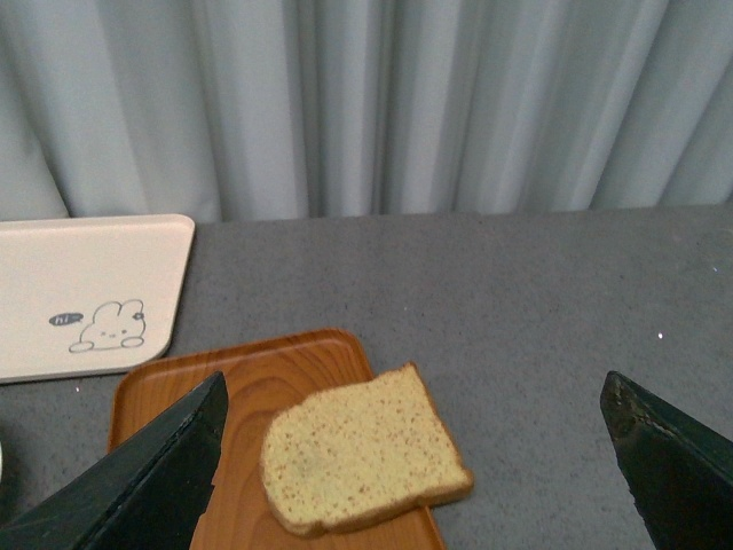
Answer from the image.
What's the approach-axis offset to the tray at (x=270, y=375) from the fingertips in cm? 24.7
How far is the tray at (x=270, y=375) displaced sideways from the gripper fingers in cm? Count left as positive. 9.8
